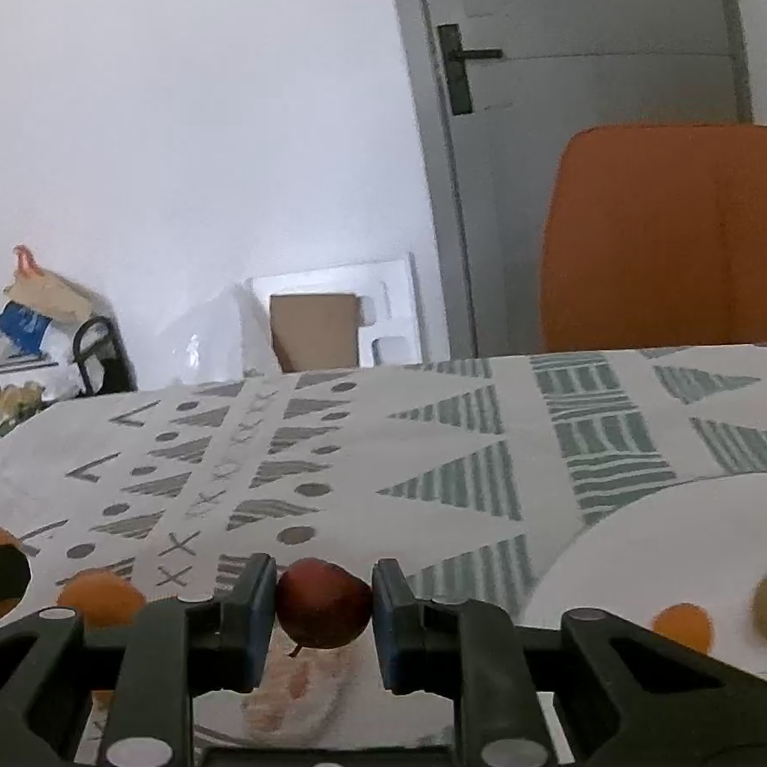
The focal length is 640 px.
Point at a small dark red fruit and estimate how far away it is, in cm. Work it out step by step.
Pixel: (324, 602)
Opposite edges: (317, 559), (330, 649)
Size in pixels = √((330 - 317)² + (649 - 559)²) = 91 px
Physical size ≈ 1.8 cm
Depth = focal length × physical size / size in pixels = 640 × 1.8 / 91 = 12.7 cm
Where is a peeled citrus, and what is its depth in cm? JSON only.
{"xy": [298, 692], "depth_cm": 21.1}
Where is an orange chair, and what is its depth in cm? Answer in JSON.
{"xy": [724, 237], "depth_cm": 60.6}
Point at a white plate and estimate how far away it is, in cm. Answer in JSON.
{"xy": [694, 527], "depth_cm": 22.4}
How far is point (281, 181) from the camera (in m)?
1.608
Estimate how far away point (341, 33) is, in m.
1.395
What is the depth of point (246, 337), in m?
1.645
